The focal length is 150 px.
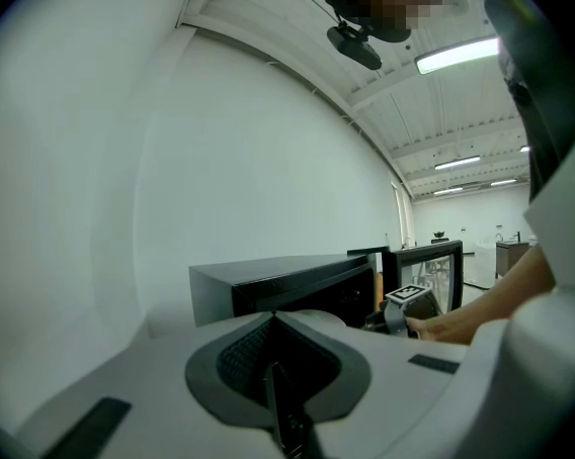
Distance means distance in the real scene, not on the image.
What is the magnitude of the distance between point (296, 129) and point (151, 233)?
1.175 metres

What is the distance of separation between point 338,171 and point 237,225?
3.834 feet

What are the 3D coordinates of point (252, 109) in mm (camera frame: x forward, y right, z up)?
(844, -211, 786)

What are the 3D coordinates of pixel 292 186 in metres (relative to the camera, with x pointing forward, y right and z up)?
(0.959, 0.031, 0.274)

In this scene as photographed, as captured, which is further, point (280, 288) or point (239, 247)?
point (239, 247)

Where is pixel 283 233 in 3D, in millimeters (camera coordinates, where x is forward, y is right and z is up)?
(858, -20, -20)

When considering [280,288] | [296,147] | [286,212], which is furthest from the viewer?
[296,147]

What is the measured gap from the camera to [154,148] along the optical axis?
464mm

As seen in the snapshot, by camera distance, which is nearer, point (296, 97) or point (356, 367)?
point (356, 367)

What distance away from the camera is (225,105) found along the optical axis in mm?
716

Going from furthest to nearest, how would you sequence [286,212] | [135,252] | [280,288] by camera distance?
[286,212], [135,252], [280,288]

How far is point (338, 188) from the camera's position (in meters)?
1.358

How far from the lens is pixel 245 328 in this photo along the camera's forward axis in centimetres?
7.8

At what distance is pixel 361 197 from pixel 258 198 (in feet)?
4.550

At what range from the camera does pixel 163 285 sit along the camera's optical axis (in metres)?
0.436

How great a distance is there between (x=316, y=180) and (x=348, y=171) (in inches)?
26.42

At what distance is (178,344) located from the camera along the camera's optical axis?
53 mm

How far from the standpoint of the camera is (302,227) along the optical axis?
96.4 centimetres

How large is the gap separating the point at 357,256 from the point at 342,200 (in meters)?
1.166

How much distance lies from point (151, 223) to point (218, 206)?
11.10 inches

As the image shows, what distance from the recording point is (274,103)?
995 mm

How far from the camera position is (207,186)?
609 mm

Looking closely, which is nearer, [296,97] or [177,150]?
[177,150]
